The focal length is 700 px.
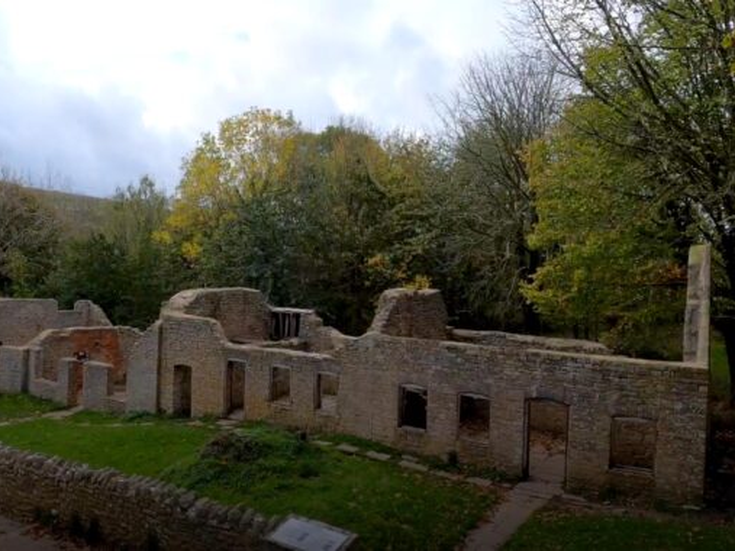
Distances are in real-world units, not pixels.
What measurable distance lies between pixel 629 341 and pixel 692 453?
7.83 meters

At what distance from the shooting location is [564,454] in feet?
51.2

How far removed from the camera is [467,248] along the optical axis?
91.6 ft

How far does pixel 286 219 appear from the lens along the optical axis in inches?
1168

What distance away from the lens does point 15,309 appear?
27807 mm

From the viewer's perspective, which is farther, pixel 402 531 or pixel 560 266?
pixel 560 266

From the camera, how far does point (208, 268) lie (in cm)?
3010

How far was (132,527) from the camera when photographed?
10396 millimetres

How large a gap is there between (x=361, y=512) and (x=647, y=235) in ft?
35.2

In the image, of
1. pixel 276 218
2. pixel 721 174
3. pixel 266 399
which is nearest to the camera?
pixel 721 174

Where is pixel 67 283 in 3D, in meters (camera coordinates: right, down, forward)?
(-14.75, 0.39, 33.01)

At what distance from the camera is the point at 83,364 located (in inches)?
852

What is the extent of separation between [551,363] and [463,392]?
209 centimetres

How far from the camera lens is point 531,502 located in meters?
13.3

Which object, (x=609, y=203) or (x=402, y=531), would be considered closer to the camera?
(x=402, y=531)

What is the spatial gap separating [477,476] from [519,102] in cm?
1799

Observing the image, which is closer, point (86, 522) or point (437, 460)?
point (86, 522)

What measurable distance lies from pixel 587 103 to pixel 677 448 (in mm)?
8466

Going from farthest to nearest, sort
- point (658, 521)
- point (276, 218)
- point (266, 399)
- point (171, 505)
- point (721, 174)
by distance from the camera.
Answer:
point (276, 218) → point (266, 399) → point (721, 174) → point (658, 521) → point (171, 505)

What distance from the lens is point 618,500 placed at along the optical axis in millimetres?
13341

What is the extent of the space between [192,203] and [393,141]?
36.1ft

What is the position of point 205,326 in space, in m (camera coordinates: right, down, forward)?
(-4.58, 1.45, 19.30)

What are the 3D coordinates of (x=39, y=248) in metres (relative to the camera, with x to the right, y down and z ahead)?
(-19.21, -1.58, 39.24)
